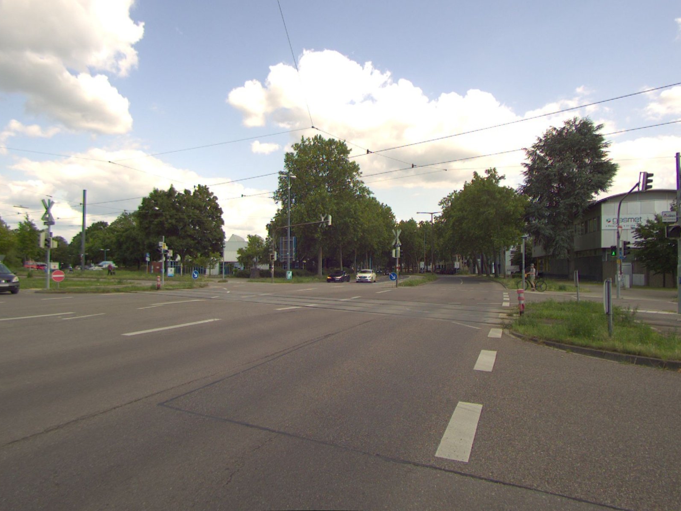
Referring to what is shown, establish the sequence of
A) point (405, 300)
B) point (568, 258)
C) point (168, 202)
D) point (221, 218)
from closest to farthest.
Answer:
1. point (405, 300)
2. point (568, 258)
3. point (168, 202)
4. point (221, 218)

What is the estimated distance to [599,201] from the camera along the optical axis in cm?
4766

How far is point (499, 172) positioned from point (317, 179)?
21.6 metres

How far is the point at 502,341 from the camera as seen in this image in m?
8.01

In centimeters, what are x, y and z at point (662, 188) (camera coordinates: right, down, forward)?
(3385, -675, 4627)

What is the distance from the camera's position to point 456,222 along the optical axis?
63.0 metres

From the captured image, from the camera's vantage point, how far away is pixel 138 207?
5611 centimetres

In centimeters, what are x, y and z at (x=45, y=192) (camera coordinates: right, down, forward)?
(-1913, -391, 2615)

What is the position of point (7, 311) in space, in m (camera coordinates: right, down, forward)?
(-9.55, 1.53, 11.46)

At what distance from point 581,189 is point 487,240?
44.8 ft

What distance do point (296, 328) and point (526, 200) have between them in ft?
151

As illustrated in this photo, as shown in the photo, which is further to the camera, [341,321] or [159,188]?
[159,188]

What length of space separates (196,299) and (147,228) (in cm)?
4807

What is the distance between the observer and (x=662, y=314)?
13439 mm

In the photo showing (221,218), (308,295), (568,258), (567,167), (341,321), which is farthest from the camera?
(221,218)

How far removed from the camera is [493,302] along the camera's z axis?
16.5m

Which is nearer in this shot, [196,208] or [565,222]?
[565,222]

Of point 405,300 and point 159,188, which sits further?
point 159,188

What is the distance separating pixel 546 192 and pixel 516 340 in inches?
1900

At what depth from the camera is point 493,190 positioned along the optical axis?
4662cm

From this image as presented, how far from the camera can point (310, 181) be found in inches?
2077

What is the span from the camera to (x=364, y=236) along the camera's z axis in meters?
68.7

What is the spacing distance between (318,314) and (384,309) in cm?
299
